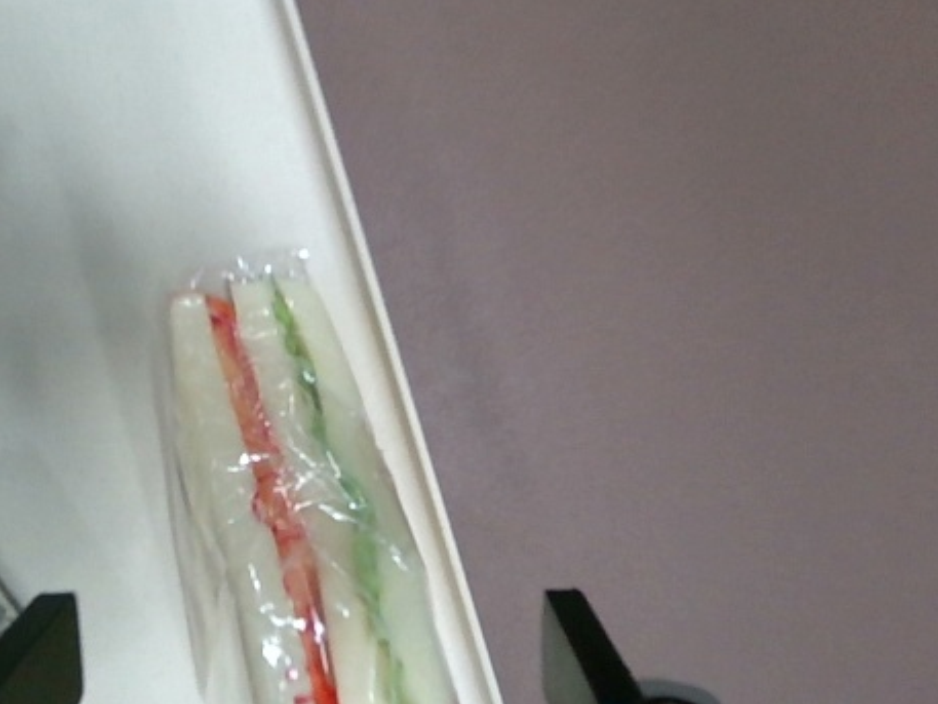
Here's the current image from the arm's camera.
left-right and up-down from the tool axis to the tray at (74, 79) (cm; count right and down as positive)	(-8.3, -11.9)
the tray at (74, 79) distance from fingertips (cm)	18.2
